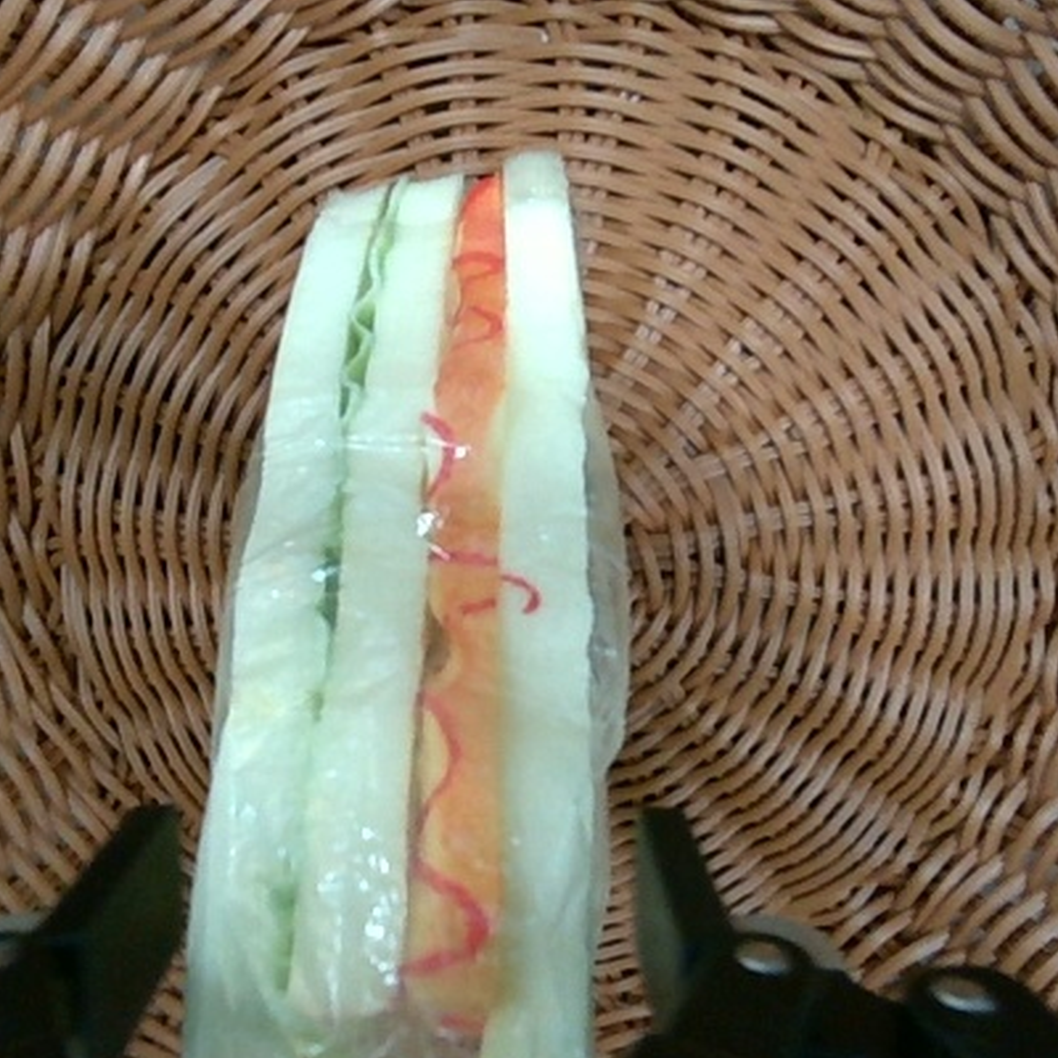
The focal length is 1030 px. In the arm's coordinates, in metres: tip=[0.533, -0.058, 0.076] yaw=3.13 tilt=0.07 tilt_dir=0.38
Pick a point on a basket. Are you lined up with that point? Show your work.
Basket: at (950, 157)
Going straight down, the gripper lands at: (415, 845)
Offset right in the image ~ 0.098 m
Offset up in the image ~ 0.111 m
Image right, in the arm's axes = (cos(yaw), sin(yaw)) = (cos(3.13), sin(3.13)) = (-1.000, 0.012)
Image up, in the arm's axes = (-sin(yaw), cos(yaw)) = (-0.012, -1.000)
Move = offset right * image right + offset up * image up = 0.098 * (-1.000, 0.012) + 0.111 * (-0.012, -1.000) = (-0.099, -0.110) m
Target = tip + move = (0.533, -0.058) + (-0.099, -0.110) = (0.434, -0.168) m
Distance to move = sqrt((-0.099)**2 + (-0.110)**2) = 0.148 m
Lined up (within 0.02 m)? 0.148 >= 0.02, so no
